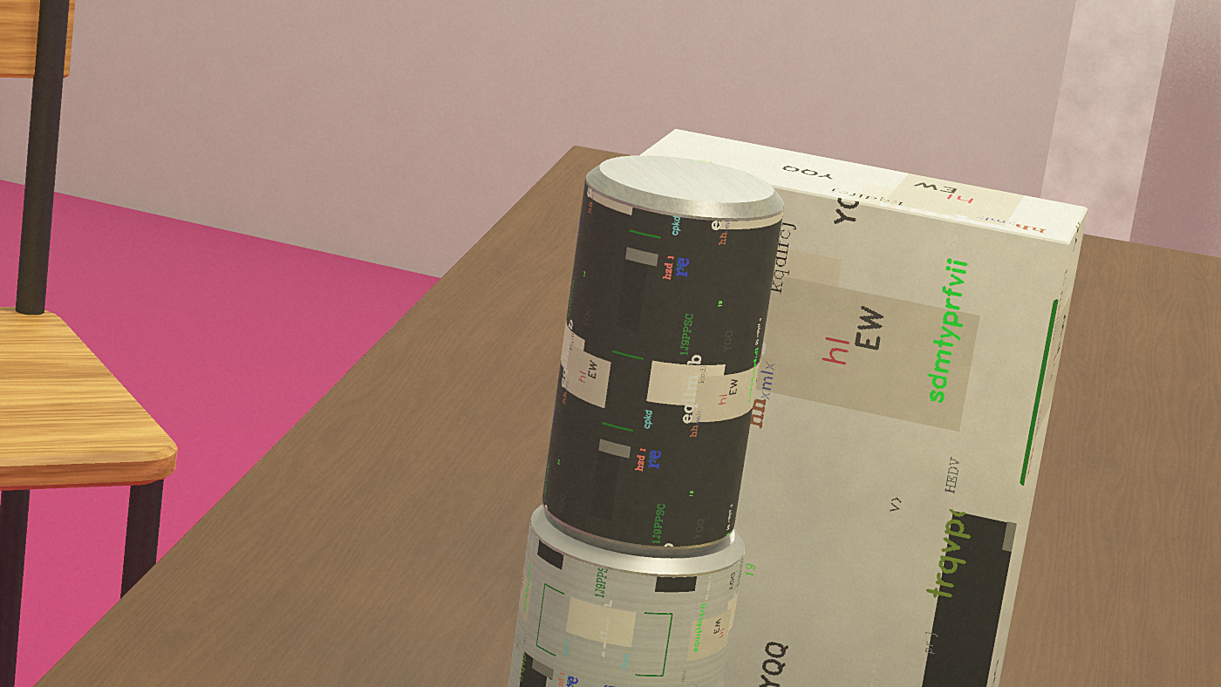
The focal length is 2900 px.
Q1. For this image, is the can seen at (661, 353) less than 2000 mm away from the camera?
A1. Yes.

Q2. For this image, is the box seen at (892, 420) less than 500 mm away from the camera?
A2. No.

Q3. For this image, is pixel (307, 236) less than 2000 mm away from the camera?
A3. No.

